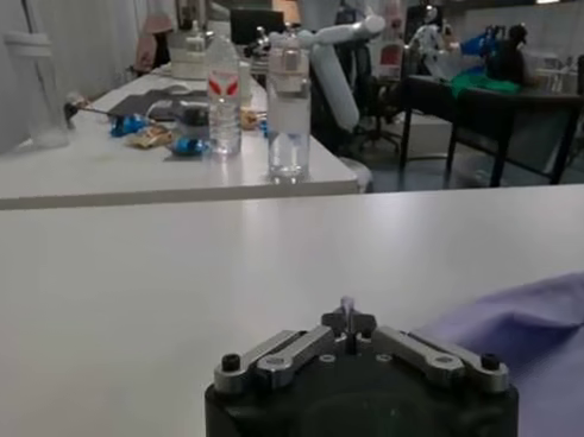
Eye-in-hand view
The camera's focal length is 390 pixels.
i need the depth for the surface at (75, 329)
316 mm
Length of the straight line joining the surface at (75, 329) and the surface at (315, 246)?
230 mm
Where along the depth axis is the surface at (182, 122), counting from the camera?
886 mm
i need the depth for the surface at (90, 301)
347 mm
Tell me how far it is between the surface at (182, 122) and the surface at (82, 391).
709 mm
